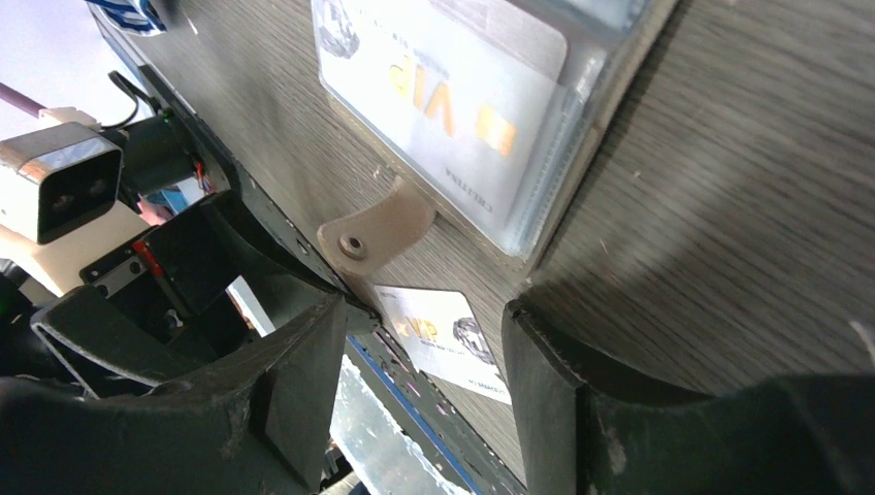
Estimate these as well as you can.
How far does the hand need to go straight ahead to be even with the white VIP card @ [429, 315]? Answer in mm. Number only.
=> 27
